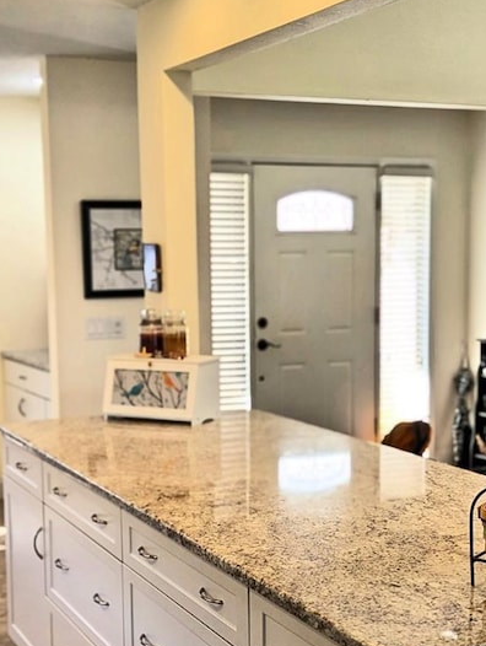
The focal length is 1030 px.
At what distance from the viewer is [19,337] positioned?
632cm

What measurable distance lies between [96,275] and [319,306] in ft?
4.92

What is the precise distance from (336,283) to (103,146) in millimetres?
1706

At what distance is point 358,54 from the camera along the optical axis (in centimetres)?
421

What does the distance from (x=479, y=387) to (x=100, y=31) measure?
3102 mm

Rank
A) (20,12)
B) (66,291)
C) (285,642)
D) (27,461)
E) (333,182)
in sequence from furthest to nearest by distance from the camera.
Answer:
(333,182) → (66,291) → (20,12) → (27,461) → (285,642)

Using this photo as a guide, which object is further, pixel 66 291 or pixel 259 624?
pixel 66 291

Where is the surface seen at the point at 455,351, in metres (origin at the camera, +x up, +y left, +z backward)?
(-0.18, -1.35, -6.53)

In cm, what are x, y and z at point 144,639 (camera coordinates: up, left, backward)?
(-79, 25, -253)

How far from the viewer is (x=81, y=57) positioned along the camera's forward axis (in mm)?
5106

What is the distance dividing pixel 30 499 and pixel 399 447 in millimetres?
1255

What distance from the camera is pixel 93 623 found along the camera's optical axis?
2887 millimetres

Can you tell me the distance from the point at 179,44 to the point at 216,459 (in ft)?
5.15

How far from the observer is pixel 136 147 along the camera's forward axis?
5.30 meters

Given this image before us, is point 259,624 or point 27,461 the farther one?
point 27,461

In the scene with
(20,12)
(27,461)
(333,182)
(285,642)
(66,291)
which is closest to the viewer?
(285,642)

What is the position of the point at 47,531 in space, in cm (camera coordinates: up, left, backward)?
(-67, 63, -326)

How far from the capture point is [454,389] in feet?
21.4

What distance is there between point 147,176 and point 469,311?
3.03 meters

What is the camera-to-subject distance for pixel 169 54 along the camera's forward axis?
382 centimetres

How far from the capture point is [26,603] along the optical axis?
355cm

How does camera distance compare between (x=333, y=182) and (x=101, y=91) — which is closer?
(x=101, y=91)

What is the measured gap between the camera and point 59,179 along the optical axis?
5164 millimetres
